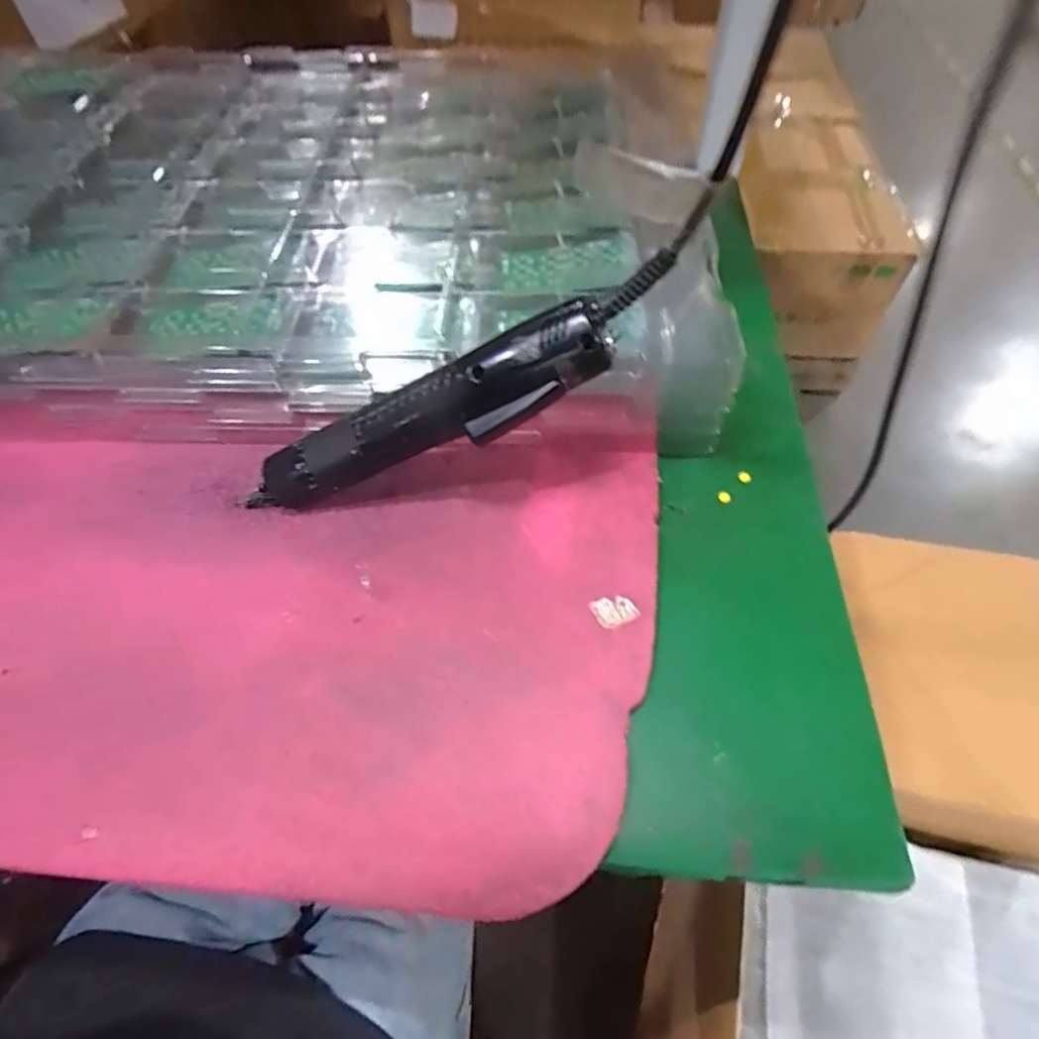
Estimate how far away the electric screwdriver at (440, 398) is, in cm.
30.5
